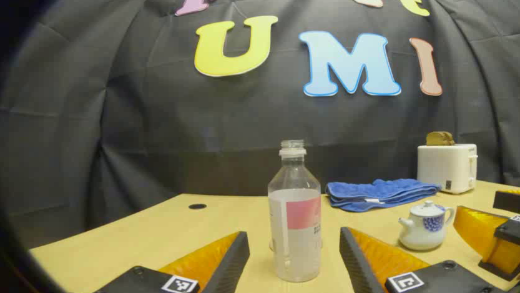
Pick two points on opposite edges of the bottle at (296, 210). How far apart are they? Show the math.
True span ≈ 5.6 cm
Edge pixels: (270, 211), (320, 210)
Apparent span = √((320 - 270)² + (211 - 210)²) = 50 px
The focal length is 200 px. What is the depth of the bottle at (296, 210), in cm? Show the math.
Distance = focal length · true span / apparent span = 200 · 5.6 / 50 = 22.4 cm
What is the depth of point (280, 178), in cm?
21.6
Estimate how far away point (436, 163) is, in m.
0.559
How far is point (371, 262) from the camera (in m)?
0.088
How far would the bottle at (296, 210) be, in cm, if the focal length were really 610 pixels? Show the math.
Distance = focal length · true span / apparent span = 610 · 5.6 / 50 = 68.3 cm
